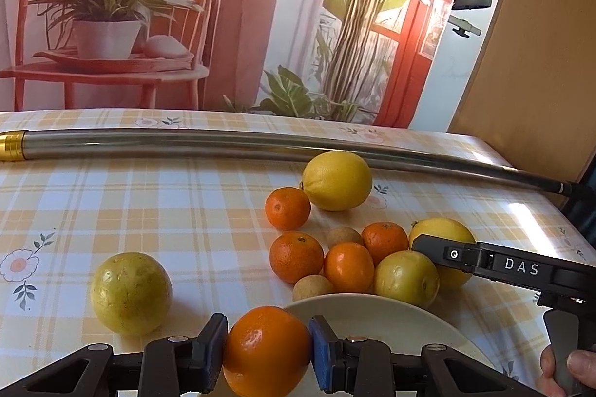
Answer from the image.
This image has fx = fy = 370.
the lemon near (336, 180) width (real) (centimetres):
6.0
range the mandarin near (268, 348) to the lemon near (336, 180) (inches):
7.9
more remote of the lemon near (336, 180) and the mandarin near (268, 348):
lemon
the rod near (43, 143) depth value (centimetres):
29.4
